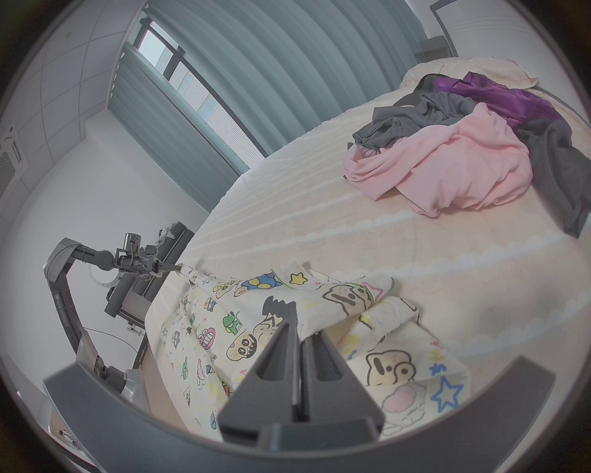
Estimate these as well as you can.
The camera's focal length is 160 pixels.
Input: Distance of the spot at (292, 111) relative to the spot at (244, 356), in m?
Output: The distance is about 1.615 m.
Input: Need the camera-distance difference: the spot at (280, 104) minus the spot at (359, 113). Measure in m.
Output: 0.567 m more distance.
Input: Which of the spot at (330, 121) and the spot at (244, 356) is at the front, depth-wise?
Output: Closer: the spot at (244, 356)
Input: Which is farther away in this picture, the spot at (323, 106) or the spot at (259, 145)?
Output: Farther: the spot at (259, 145)
